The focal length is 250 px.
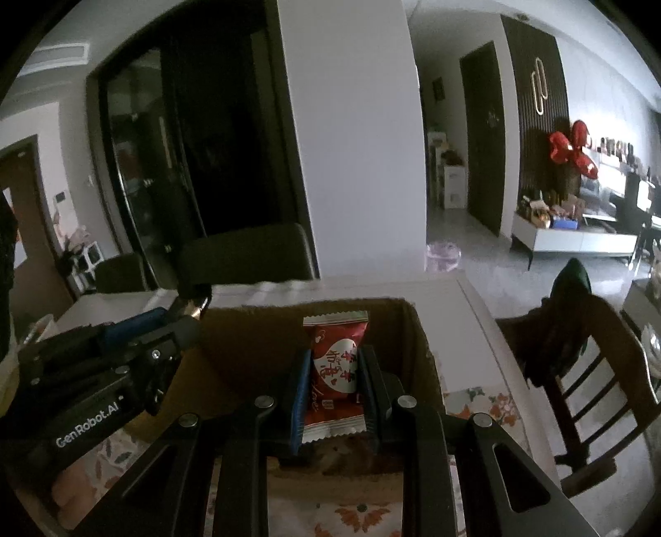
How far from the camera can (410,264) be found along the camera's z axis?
1.392 meters

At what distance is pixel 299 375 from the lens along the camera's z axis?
0.094 metres

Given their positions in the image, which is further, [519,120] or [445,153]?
[445,153]

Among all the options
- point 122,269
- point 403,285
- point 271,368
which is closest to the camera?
point 271,368

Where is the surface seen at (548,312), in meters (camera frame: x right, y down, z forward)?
(0.424, 0.056, 0.373)

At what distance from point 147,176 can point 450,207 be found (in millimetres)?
3328

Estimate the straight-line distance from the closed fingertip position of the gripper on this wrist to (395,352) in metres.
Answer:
0.133

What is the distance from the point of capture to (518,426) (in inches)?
8.30

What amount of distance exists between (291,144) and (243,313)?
108.6cm

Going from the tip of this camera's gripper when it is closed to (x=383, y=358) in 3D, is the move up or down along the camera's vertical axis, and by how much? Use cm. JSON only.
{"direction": "down", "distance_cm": 3.9}

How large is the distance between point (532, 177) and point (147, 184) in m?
3.061

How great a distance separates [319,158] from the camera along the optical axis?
1098 millimetres

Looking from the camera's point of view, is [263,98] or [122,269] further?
[263,98]

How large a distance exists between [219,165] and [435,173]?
2.912 metres

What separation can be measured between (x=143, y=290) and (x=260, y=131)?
3.342 ft

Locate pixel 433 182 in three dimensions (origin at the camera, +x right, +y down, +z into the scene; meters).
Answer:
(1.387, -1.429, 3.193)

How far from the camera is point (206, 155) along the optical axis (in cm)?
122.7

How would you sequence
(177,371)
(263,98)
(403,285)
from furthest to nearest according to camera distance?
(263,98), (403,285), (177,371)

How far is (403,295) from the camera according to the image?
0.468 metres

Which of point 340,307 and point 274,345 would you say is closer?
point 340,307

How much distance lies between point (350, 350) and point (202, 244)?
0.620 meters

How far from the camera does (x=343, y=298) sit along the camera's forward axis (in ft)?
1.606

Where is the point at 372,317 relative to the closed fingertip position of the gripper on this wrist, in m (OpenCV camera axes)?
(0.032, -0.008, 0.093)

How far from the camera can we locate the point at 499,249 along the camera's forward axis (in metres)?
2.053

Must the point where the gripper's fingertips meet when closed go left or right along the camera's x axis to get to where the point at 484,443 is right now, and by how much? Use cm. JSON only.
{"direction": "right", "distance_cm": 4.3}

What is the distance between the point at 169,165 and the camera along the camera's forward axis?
4.021 ft

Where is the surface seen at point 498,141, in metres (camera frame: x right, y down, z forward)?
(1.643, -1.433, 1.871)
